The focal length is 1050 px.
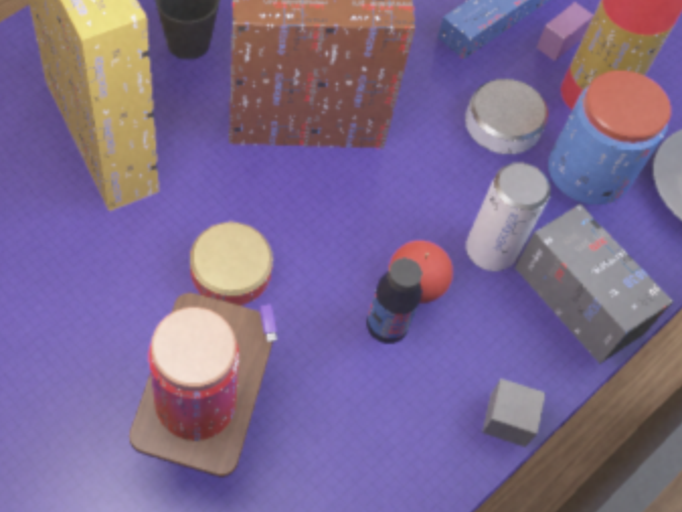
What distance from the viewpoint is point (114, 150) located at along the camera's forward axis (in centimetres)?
102.5

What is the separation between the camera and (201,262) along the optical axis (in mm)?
1063

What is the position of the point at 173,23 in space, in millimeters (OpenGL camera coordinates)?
(-189, 263, -1155)

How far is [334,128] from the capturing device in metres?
1.155

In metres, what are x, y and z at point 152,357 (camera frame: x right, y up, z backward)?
(-0.144, -0.077, -0.793)

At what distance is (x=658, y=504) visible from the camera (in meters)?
1.899

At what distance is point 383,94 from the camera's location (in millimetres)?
1104

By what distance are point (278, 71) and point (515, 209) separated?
26.9cm

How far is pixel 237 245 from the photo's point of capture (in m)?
1.076

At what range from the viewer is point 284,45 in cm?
102.6

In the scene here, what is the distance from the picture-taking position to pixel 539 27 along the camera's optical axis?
1302 mm

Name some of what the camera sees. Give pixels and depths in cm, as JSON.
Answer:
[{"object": "bottle", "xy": [395, 302], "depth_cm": 100.6}, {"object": "box", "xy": [591, 284], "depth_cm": 105.1}, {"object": "cube", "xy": [513, 413], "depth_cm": 101.9}, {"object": "cup", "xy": [187, 5], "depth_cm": 121.8}]
